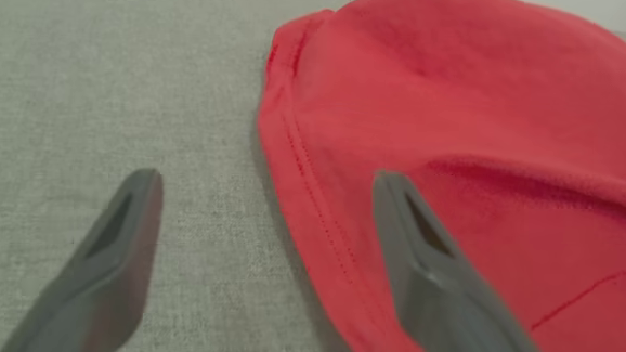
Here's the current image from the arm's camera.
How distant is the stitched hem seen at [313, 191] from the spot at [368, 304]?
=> around 5.0 centimeters
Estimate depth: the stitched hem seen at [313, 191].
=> around 20.5 centimeters
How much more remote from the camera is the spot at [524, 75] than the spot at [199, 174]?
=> around 4.8 centimeters
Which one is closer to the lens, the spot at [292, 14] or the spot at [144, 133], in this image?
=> the spot at [144, 133]
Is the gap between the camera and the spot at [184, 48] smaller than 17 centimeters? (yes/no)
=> no
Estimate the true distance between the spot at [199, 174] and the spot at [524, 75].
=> around 15.9 centimeters
